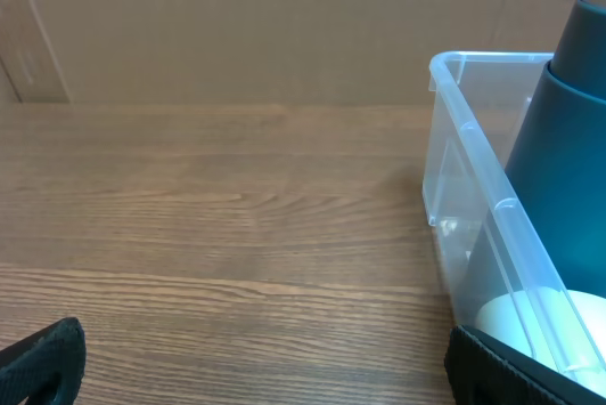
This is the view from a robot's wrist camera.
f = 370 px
Work out how much the end effector should move sideways and vertically to point at the container located at <468, 131>. Round it.
=> 13 cm right, 1 cm up
How far past the fingertips, in the pointing direction, is the container located at <468, 131>? Round it.
=> 17 cm
